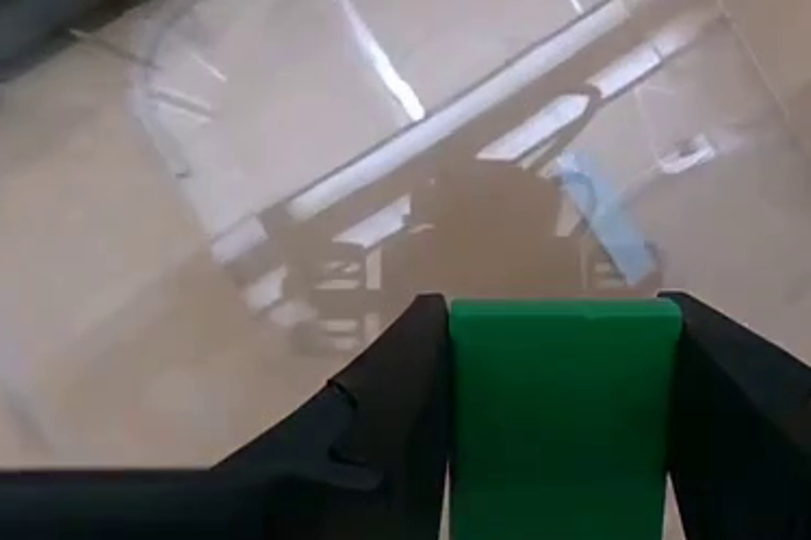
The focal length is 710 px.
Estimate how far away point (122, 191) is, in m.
0.182
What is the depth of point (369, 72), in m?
0.183
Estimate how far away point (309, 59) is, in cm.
18.3
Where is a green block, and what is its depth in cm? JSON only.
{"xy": [564, 363], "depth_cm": 9.0}
